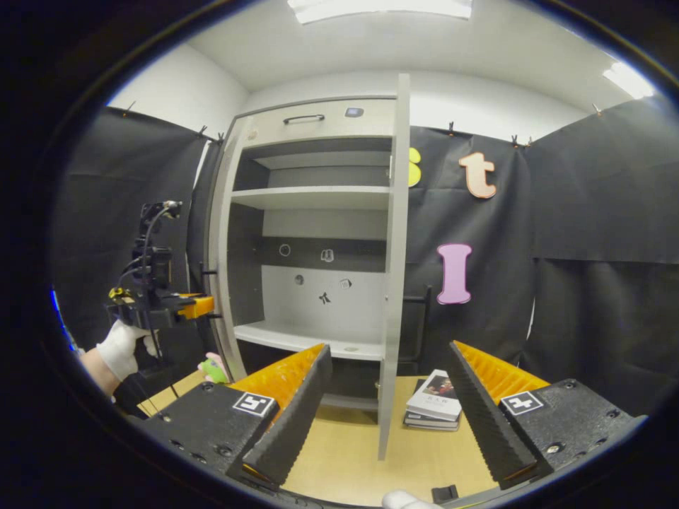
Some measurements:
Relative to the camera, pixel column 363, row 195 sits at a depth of 19.9 in.
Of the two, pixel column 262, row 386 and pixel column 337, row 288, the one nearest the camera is pixel column 262, row 386.
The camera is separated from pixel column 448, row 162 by 37.4 in.
